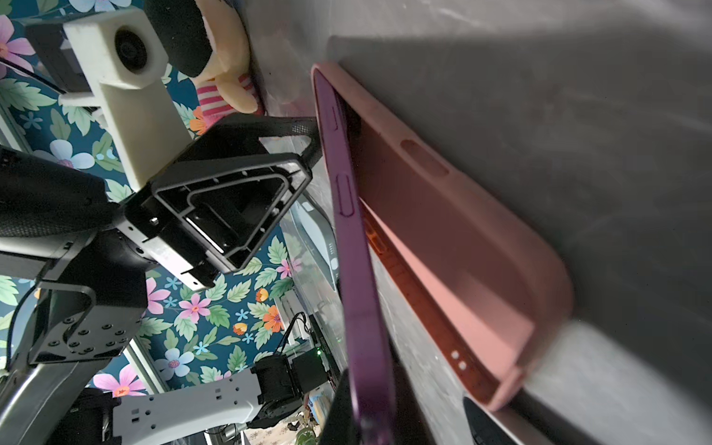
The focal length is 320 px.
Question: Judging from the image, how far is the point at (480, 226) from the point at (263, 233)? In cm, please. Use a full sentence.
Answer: Between the point at (480, 226) and the point at (263, 233), the distance is 13.7 cm.

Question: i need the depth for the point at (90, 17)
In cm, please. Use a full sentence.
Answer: The camera sees the point at (90, 17) at a depth of 15.1 cm.

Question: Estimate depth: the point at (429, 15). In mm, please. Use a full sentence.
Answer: The depth of the point at (429, 15) is 86 mm.

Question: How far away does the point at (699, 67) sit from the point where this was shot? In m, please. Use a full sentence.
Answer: The point at (699, 67) sits 0.042 m from the camera.

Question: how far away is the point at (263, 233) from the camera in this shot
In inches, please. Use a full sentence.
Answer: The point at (263, 233) is at a depth of 7.3 in.

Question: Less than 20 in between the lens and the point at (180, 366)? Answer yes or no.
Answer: No.

